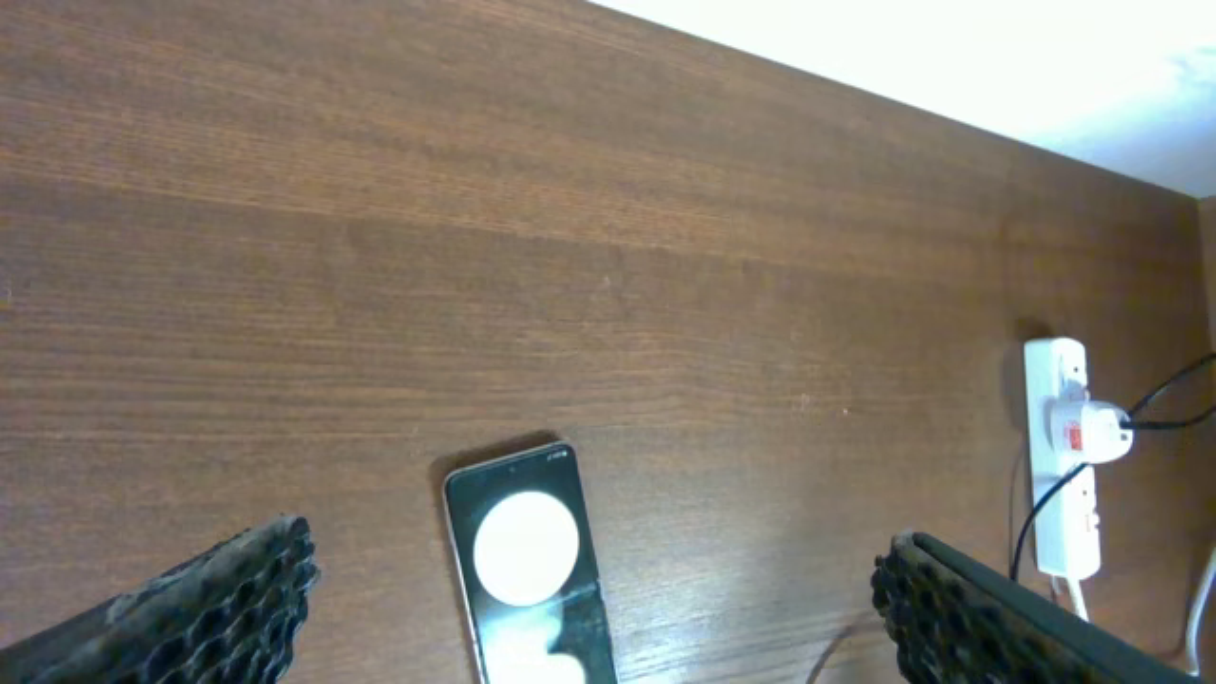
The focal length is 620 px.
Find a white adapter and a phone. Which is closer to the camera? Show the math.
White adapter: pixel (1078, 436), depth ≈ 50.1 cm
Phone: pixel (513, 496), depth ≈ 31.4 cm
Comparison: 31.4 < 50.1
Closer to the camera: phone
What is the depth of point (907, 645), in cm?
9.4
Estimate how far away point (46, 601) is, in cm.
23.2
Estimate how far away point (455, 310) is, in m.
0.316
